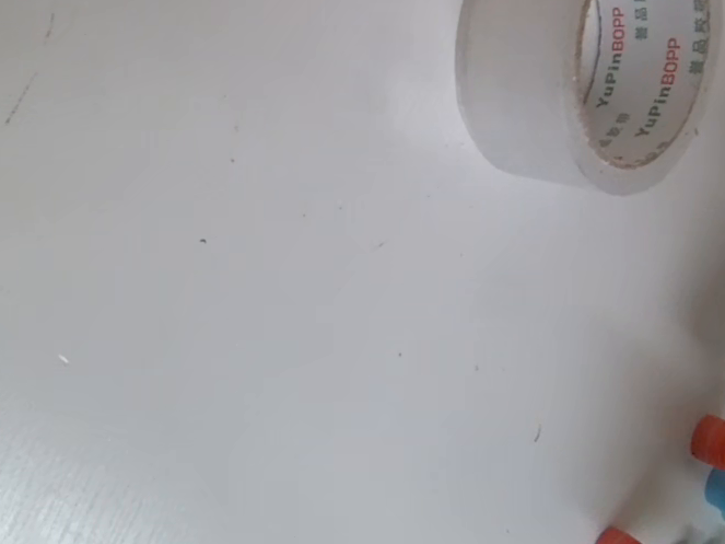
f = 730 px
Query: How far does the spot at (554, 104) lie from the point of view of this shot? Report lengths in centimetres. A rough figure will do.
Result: roughly 26 cm
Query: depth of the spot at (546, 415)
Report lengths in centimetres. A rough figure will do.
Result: roughly 37 cm
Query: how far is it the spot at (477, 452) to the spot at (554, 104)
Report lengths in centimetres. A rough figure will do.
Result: roughly 15 cm
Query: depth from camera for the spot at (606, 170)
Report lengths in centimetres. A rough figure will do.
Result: roughly 28 cm
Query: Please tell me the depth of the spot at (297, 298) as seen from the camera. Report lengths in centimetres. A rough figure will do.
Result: roughly 26 cm
